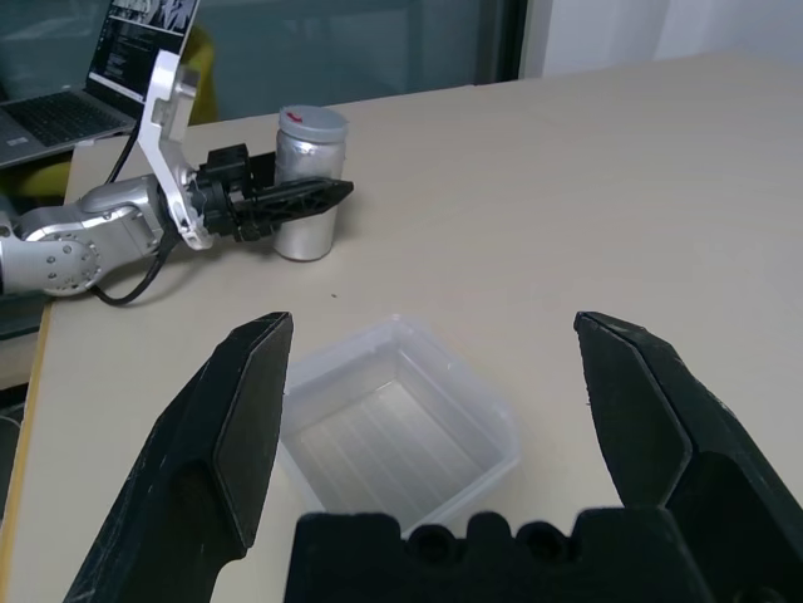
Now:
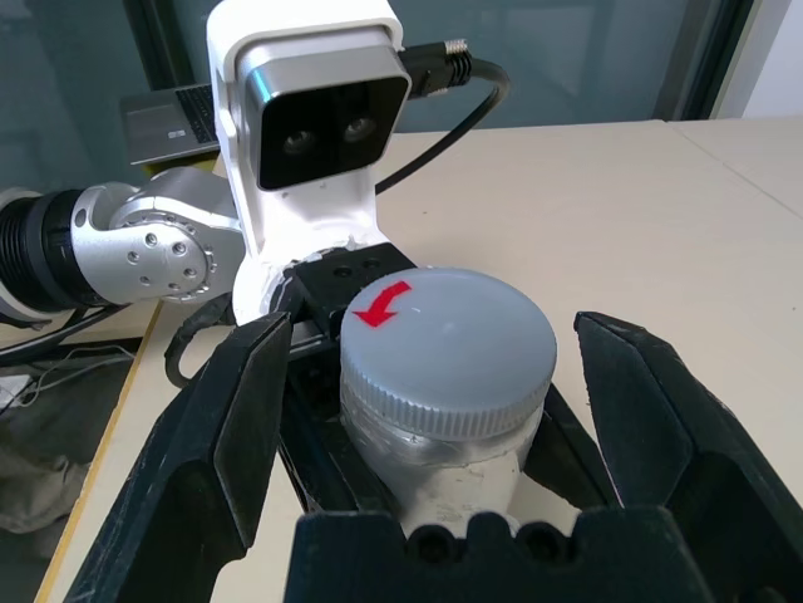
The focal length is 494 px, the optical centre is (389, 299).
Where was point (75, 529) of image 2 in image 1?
[33, 426]
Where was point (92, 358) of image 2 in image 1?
out of view
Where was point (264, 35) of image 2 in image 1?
out of view
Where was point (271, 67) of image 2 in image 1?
out of view
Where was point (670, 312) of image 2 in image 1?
[493, 203]
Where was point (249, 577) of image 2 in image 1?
hidden
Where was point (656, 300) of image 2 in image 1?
[482, 198]
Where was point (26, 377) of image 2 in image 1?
out of view
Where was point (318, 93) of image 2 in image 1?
out of view
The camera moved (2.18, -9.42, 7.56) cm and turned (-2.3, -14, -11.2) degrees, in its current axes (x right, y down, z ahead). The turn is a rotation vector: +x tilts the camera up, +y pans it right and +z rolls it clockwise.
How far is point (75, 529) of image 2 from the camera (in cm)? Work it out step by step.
Match in image 1: (33, 426)
Lens distortion: small
With the camera's turn undone = (33, 426) rotated by (2.3, 14, 11.2) degrees = (180, 339)
Parallax in y = 339 − 529 = -190 px
Pixels from centre = 339 − 299 = 40 px
Depth = (focal length × move down − pixels from centre × move ahead) / parallax = (494 × (-9.42) − 40 × 7.56) / (-190) = (-4653.48 − 302.4) / (-190) = -4955.88 / (-190) = 26.1 cm
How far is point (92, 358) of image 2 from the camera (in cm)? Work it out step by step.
Match in image 1: out of view, so can't triangulate
Estimated depth ≈ 112.5 cm
